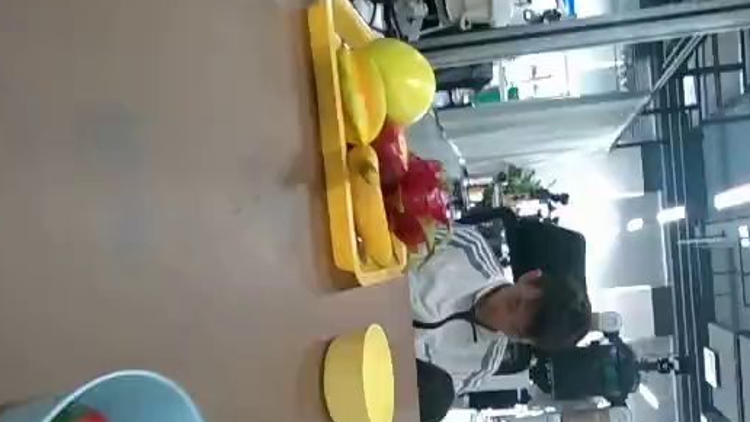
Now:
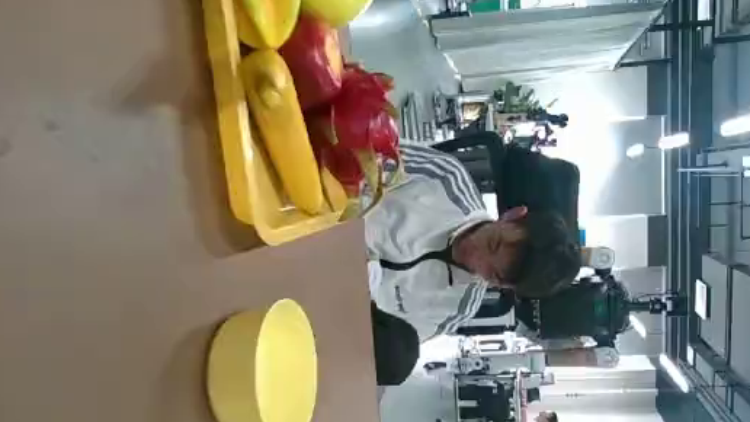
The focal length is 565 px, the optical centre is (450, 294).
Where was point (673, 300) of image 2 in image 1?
[681, 360]
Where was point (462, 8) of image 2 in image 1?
[465, 100]
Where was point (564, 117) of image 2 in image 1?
[565, 195]
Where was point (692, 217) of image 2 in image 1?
[695, 286]
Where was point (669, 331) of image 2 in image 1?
[681, 400]
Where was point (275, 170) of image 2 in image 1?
[357, 233]
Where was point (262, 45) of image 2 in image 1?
[359, 142]
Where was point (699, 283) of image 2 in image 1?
[707, 350]
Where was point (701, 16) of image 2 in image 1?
[688, 101]
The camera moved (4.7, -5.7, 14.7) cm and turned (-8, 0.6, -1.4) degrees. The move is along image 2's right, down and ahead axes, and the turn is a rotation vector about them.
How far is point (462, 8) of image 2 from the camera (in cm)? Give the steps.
Same point in image 1: (465, 100)
Lens distortion: small
With the camera's turn undone = (465, 100) rotated by (8, -0.6, 1.4) degrees = (466, 7)
Disparity in x = 466 - 462 = 4 px, too small to triangulate
Depth ≈ 603.9 cm
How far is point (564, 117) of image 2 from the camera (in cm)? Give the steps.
Same point in image 1: (565, 195)
Lens distortion: small
With the camera's turn undone = (565, 195) rotated by (8, -0.6, 1.4) degrees = (566, 114)
Disparity in y = 114 - 117 = -3 px, too small to triangulate
Depth ≈ 617.5 cm
